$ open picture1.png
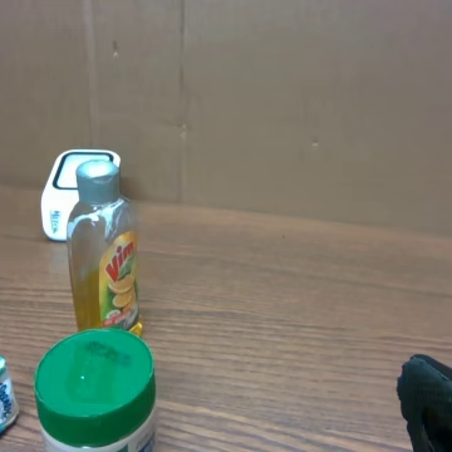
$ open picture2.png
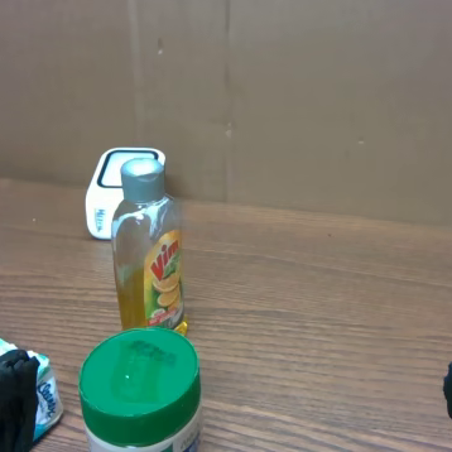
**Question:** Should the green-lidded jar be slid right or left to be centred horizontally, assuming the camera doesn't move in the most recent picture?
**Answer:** right

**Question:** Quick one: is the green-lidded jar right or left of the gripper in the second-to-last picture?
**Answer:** left

